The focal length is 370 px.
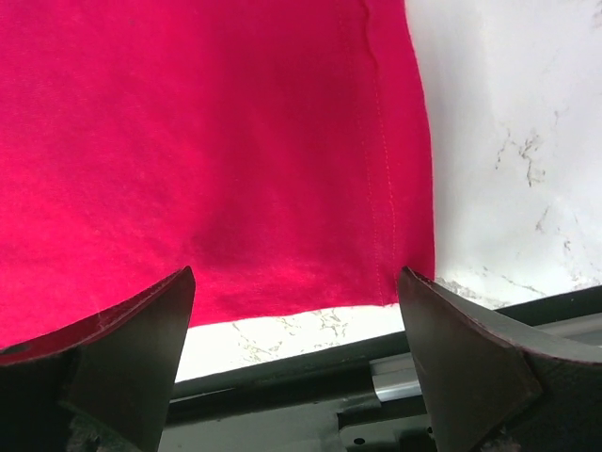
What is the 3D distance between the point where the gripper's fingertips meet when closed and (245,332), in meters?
0.052

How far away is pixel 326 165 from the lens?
0.447 feet

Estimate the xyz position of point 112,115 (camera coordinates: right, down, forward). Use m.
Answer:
(-0.068, -0.041, 0.133)

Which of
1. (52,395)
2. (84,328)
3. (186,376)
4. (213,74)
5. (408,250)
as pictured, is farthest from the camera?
(186,376)

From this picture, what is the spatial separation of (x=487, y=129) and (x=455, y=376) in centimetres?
8.2

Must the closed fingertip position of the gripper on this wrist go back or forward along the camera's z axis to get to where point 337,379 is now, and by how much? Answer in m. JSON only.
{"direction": "forward", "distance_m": 0.054}

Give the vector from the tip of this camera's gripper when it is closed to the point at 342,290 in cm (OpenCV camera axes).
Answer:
(2.1, 0.7, 1.3)

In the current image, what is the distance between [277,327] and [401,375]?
7.1 cm

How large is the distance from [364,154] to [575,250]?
0.096m

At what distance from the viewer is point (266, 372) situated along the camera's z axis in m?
0.205

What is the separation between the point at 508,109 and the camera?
12.2cm

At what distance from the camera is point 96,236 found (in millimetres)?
158

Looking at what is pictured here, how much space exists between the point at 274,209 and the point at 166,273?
0.060 meters

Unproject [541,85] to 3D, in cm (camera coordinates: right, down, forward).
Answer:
(7.8, -4.6, 11.8)

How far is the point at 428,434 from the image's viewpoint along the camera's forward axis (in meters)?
0.198

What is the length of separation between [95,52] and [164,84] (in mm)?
24

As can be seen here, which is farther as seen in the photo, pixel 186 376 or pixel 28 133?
pixel 186 376

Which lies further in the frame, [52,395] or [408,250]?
[408,250]

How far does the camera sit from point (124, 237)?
157 millimetres

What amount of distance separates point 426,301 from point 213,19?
112mm

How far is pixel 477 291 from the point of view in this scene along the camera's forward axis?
160mm

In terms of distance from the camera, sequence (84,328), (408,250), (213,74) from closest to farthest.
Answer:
(84,328) < (213,74) < (408,250)

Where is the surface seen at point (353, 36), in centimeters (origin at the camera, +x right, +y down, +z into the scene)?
(1.7, -6.0, 11.5)

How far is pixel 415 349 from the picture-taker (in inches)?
5.05

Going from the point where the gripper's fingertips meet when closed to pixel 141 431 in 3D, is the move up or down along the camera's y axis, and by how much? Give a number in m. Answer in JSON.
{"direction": "down", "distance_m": 0.035}

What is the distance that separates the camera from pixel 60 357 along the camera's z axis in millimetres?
67

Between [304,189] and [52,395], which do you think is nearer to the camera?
[52,395]
